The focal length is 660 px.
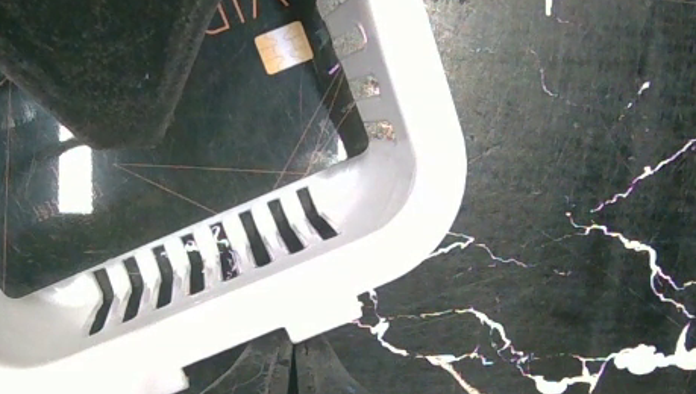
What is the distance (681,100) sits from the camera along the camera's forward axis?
17.7 cm

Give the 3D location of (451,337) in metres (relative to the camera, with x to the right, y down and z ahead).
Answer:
(0.027, 0.037, 0.170)

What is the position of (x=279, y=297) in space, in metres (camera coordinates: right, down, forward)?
(-0.013, 0.019, 0.120)

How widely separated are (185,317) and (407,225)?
0.045 meters

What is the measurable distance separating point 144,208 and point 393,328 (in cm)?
6.9

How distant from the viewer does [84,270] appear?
0.139 m

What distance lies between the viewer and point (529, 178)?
170 mm

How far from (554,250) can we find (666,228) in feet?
0.106

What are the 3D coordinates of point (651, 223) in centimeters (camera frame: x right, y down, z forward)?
(8.0, 0.7, 17.9)

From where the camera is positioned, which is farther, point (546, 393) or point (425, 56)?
point (546, 393)

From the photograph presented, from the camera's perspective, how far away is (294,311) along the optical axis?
12.1 cm

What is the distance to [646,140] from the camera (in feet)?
0.577

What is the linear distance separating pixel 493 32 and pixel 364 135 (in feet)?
0.142

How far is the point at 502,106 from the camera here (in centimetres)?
16.7

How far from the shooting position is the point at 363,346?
16.6 centimetres

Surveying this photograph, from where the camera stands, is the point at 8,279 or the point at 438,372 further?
the point at 438,372

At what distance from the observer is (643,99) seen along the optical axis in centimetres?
17.5

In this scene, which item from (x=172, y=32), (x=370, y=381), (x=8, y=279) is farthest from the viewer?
(x=370, y=381)

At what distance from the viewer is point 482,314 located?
17.2cm

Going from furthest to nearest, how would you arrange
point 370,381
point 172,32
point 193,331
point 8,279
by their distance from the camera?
point 370,381, point 8,279, point 193,331, point 172,32

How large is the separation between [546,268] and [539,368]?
2.7cm

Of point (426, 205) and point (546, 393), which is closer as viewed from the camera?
point (426, 205)

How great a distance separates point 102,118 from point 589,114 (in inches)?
4.90
